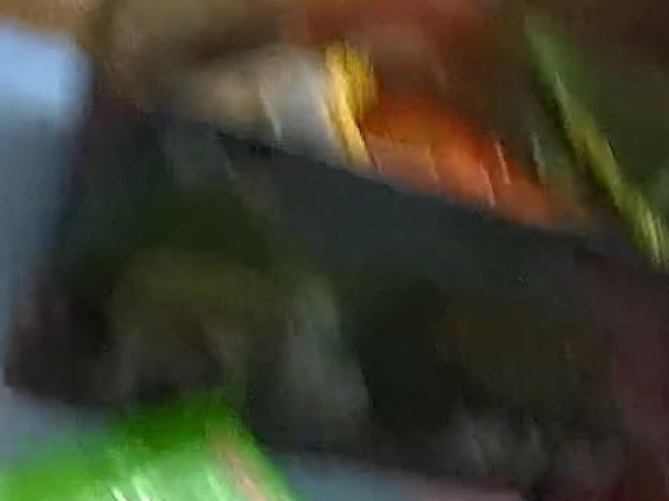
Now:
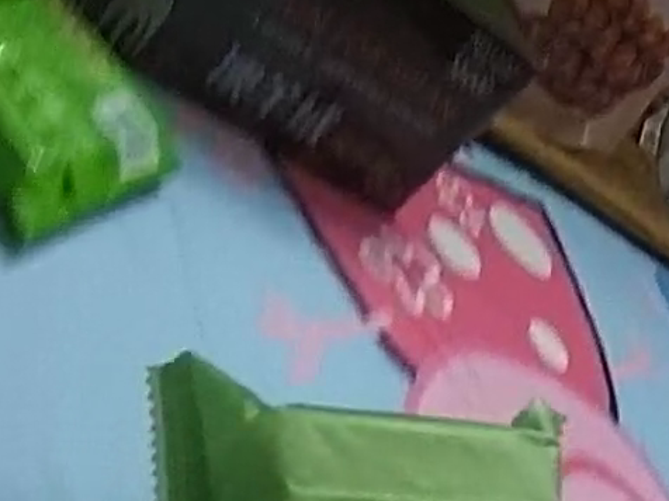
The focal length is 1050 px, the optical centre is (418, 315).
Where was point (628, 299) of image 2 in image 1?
out of view
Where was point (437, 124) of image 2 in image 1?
out of view
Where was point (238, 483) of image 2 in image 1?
out of view
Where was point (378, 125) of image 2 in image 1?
out of view
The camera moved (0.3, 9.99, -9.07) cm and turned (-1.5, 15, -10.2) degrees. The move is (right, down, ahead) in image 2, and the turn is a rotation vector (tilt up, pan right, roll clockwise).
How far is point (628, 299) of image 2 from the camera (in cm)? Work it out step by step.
In image 1: out of view, so can't triangulate
Depth by eye: about 54.4 cm
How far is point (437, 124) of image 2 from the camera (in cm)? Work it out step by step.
In image 1: out of view, so can't triangulate
Depth by eye: about 36.9 cm
